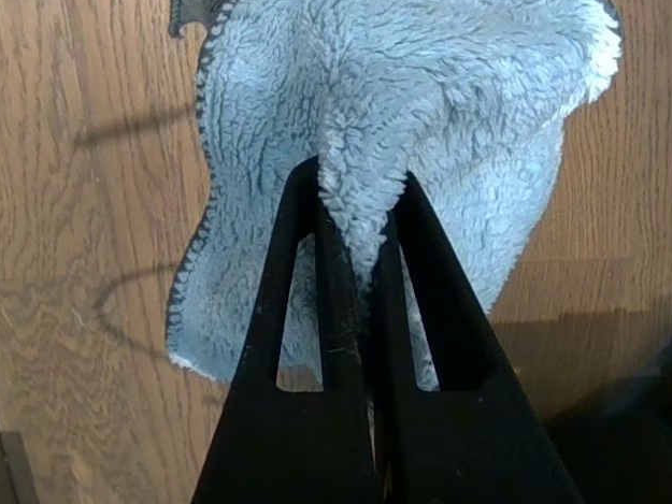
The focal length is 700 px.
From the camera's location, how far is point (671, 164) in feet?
1.64

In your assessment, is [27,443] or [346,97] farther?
[27,443]

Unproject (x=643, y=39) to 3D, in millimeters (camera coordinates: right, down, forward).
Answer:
(196, -137, 456)

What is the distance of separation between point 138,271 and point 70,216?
6.3 cm

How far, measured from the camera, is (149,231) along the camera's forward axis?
49.7 centimetres

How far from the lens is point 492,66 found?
0.422 feet

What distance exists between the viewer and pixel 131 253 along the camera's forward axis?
50.4 cm

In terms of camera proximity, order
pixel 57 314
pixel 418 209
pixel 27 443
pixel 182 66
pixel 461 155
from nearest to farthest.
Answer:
pixel 418 209 → pixel 461 155 → pixel 182 66 → pixel 57 314 → pixel 27 443

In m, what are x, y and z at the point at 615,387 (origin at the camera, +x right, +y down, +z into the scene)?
(0.222, 0.108, 0.585)

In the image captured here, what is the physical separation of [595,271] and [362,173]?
45.7 centimetres

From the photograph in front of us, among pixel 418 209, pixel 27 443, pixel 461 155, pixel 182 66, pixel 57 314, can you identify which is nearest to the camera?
pixel 418 209

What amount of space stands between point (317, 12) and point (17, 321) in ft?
1.55

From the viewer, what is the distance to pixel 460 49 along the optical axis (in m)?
0.13

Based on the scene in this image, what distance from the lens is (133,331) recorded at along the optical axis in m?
0.53

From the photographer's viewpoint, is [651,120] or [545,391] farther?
[545,391]

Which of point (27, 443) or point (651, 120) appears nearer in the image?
point (651, 120)

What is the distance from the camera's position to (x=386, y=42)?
12.8 centimetres

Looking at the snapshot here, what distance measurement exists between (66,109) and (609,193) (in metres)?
0.38

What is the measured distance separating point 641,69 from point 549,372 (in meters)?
0.24

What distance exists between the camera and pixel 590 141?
0.49 m

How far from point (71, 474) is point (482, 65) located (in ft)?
1.89

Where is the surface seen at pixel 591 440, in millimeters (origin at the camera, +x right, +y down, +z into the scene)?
(189, 140, 545)

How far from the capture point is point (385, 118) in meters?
0.12
